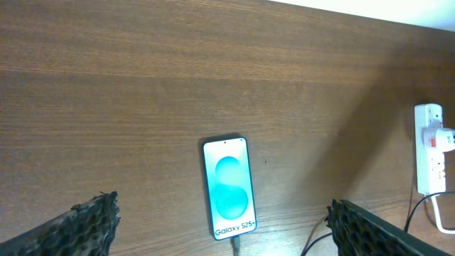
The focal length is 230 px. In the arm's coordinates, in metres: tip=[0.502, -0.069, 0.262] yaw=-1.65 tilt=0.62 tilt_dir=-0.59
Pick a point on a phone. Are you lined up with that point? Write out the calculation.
Phone: pixel (226, 159)
Spot straight below the gripper: (169, 162)
Offset right in the image ≈ 0.089 m
Offset up in the image ≈ 0.004 m
Image right, in the arm's axes = (cos(yaw), sin(yaw)) = (cos(-1.65), sin(-1.65)) = (-0.079, -0.997)
Image up, in the arm's axes = (-sin(yaw), cos(yaw)) = (0.997, -0.079)
Move = offset right · image right + offset up · image up = 0.089 · (-0.079, -0.997) + 0.004 · (0.997, -0.079) = (-0.003, -0.089) m
Target = tip + move = (0.502, -0.069) + (-0.003, -0.089) = (0.499, -0.158) m
Length of the move = √((-0.003)² + (-0.089)²) = 0.089 m
Lined up (within 0.02 m)? 0.089 ≥ 0.02, so no
